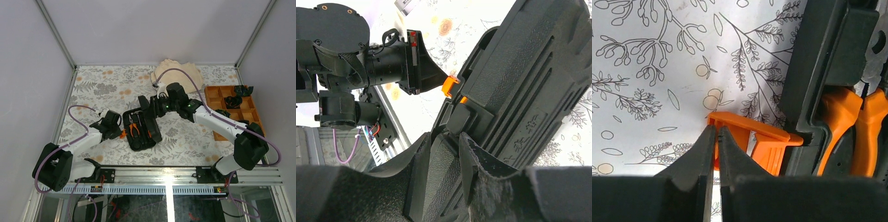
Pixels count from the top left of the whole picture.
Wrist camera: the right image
How much distance lies between the orange latch at pixel (762,142) and the spot at pixel (837,1), point to point? In centimeters, please.
7.3 cm.
How far away from the viewer does the pliers at pixel (866,109) sit? In centimeters, please.
14.9 cm.
If I'm looking through this camera, how far away is the spot at pixel (837,1)? In centimeters, please.
11.2 cm.
